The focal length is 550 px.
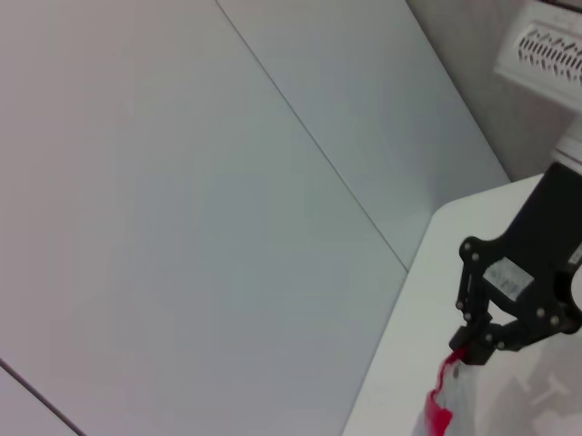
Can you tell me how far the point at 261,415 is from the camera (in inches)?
20.13

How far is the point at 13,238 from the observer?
0.401 metres

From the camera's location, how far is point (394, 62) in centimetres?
87.5

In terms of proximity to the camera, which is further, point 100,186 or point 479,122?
point 479,122

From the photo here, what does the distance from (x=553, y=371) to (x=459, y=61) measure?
68.4cm

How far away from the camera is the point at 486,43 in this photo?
0.959 m

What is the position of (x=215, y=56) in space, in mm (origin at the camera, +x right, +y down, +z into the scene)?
(-74, -175, 594)

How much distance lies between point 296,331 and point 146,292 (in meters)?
0.176

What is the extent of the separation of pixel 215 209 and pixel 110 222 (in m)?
0.112

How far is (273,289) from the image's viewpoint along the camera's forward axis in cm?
56.4

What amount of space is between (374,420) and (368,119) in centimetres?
41.4

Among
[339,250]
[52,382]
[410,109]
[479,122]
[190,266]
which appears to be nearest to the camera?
[52,382]

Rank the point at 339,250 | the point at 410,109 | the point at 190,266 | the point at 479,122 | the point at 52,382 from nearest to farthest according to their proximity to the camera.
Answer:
the point at 52,382 → the point at 190,266 → the point at 339,250 → the point at 410,109 → the point at 479,122

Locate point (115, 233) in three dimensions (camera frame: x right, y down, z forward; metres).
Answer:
(-0.139, 0.011, 0.458)

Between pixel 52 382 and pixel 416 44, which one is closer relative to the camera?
pixel 52 382

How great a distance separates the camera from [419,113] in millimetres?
891

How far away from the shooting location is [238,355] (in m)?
0.512

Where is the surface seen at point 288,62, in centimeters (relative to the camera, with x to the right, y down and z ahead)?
(0.5, -19.5, 68.2)

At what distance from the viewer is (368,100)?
792 millimetres

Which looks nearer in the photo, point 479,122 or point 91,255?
point 91,255

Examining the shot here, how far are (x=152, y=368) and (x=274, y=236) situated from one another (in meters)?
0.195

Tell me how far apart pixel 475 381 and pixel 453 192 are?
45.7 centimetres

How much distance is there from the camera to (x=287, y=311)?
0.571 m
